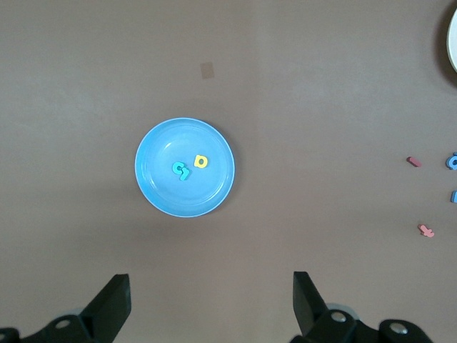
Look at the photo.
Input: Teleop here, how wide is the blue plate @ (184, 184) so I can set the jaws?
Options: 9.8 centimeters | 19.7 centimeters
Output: 19.7 centimeters
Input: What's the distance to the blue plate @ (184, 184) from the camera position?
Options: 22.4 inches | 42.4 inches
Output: 22.4 inches
